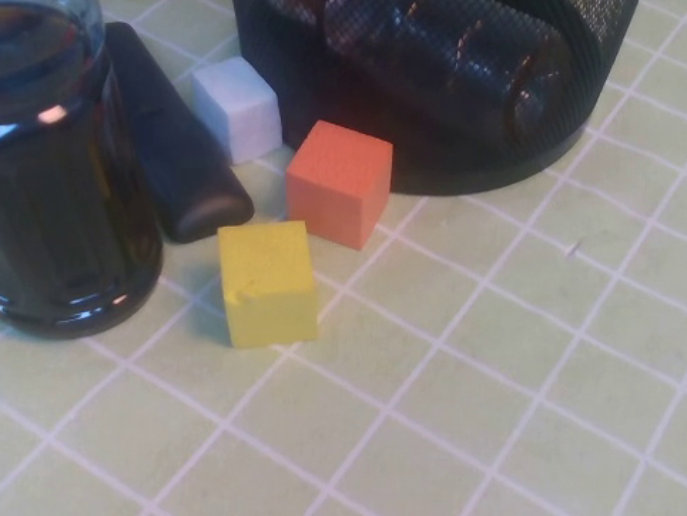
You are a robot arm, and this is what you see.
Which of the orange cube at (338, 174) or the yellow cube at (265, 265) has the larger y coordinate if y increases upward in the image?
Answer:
the orange cube
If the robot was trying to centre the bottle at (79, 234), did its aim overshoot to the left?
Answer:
no
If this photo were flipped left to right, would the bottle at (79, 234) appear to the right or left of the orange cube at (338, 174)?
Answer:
right
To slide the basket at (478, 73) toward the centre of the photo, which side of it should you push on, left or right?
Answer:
right
